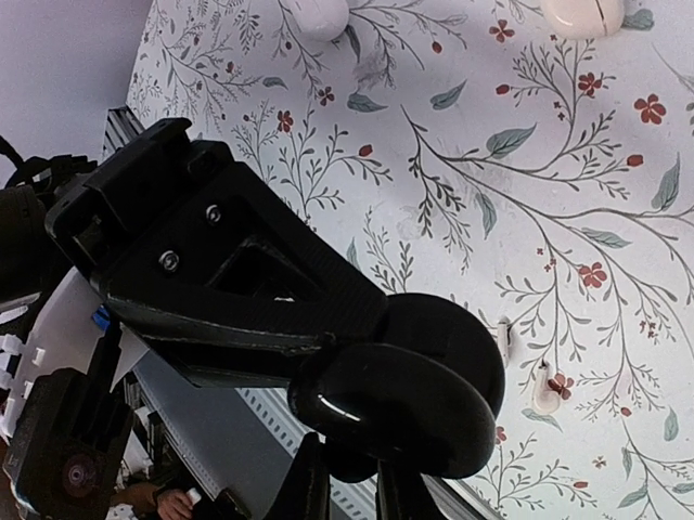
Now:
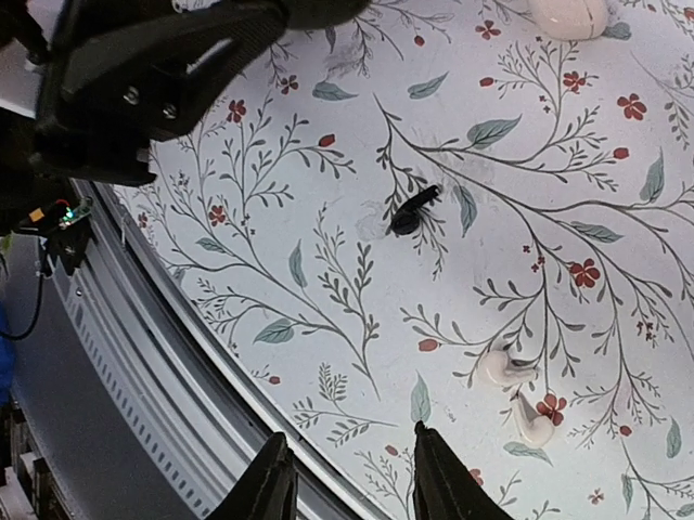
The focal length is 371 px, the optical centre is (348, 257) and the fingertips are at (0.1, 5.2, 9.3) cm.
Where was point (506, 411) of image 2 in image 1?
[523, 383]
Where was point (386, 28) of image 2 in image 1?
[405, 35]
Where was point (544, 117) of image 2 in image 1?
[559, 125]
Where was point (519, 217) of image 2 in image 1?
[534, 222]
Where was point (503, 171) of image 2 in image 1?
[519, 180]
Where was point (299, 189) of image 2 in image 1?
[348, 194]
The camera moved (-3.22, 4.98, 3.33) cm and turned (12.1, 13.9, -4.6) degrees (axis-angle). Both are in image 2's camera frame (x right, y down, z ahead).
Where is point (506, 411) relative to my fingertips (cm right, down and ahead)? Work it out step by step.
In image 1: (523, 383)
Lens distortion: noticeable, but triangulation still works here
Without the rotation = (523, 383) rotated by (-12.1, -13.9, 4.6) degrees = (420, 475)
Disparity in x = 420 - 506 = -86 px
Pixels from centre = 420 - 348 = 72 px
Depth = (focal length * move right - pixels from centre * move ahead) / disparity = (371 * (-3.22) - 72 * 3.33) / (-86) = (-1194.62 - 239.76) / (-86) = -1434.38 / (-86) = 16.7 cm
Right of the camera ≈ 8.1 cm
Down from the camera ≈ 7.8 cm
From the fingertips = (right, down, depth) - fingertips = (8.1, 7.8, 16.7) - (0.1, 5.2, 9.3) = (8.0, 2.6, 7.4) cm
Would closing now pinch that exact spot? no
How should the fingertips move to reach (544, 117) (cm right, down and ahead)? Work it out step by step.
In image 1: (559, 125)
Lens distortion: noticeable, but triangulation still works here
Without the rotation = (559, 125) rotated by (-12.1, -13.9, 4.6) degrees = (452, 228)
Disparity in y = 228 - 117 = 111 px
Pixels from centre = 228 - 257 = -29 px
Depth = (focal length * move down - pixels from centre * move ahead) / disparity = (371 * 4.98 - (-29) * 3.33) / 111 = (1847.58 - (-96.57)) / 111 = 1944.15 / 111 = 17.5 cm
Right of the camera ≈ 10.8 cm
Down from the camera ≈ -7.8 cm
From the fingertips = (right, down, depth) - fingertips = (10.8, -7.8, 17.5) - (0.1, 5.2, 9.3) = (10.7, -13.0, 8.2) cm
Would closing now pinch that exact spot? no
